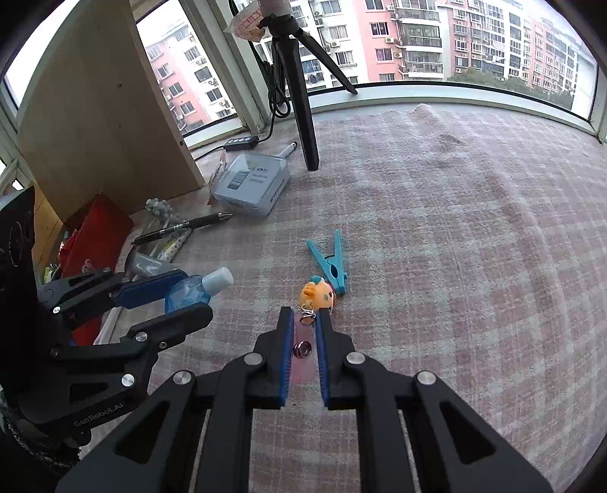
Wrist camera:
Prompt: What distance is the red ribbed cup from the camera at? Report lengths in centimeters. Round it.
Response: I can't find the red ribbed cup in this picture.

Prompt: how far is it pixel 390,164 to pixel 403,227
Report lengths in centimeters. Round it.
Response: 9 cm

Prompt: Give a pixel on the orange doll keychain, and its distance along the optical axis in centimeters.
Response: 316,296, 14 cm

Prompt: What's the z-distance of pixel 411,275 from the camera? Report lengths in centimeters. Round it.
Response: 17 cm

